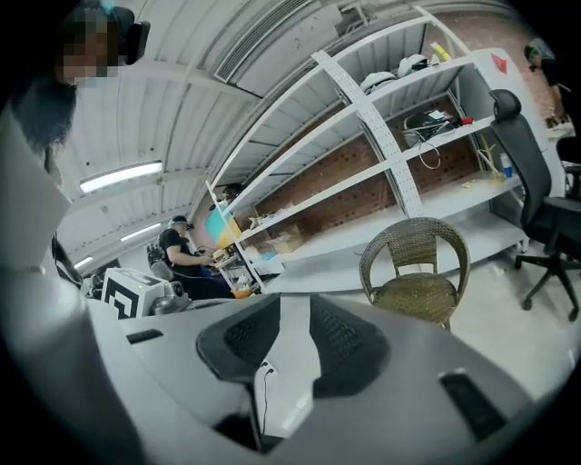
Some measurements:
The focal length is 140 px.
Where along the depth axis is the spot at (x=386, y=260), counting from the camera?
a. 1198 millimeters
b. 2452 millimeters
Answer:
a
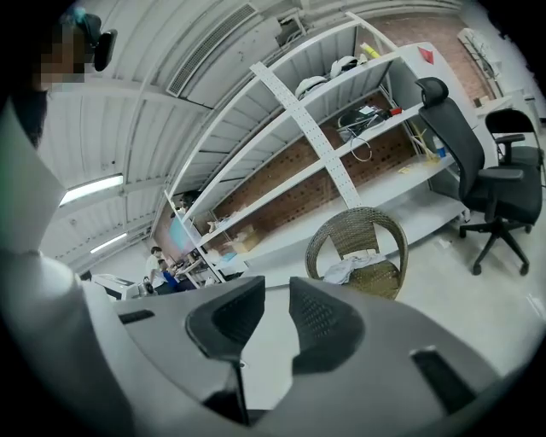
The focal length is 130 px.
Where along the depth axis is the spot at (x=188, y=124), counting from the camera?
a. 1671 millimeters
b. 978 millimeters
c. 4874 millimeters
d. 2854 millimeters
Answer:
a
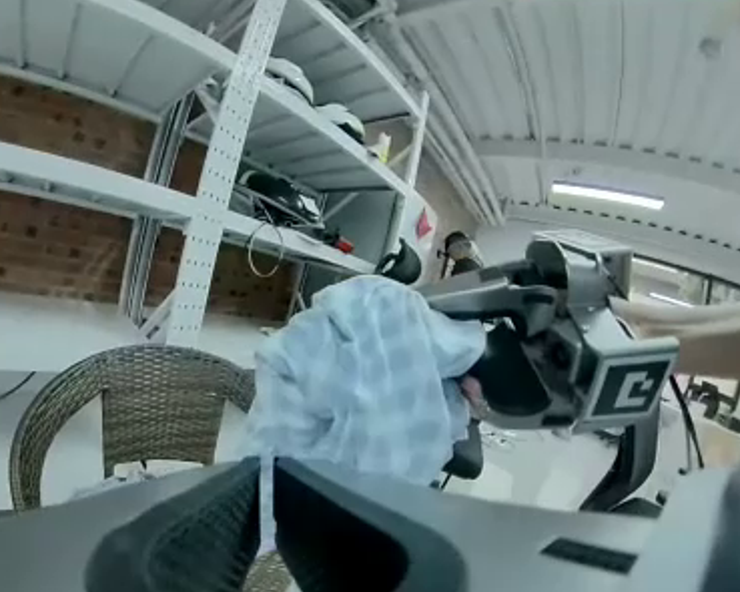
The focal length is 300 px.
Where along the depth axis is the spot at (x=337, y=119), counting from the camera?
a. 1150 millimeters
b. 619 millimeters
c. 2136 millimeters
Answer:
a
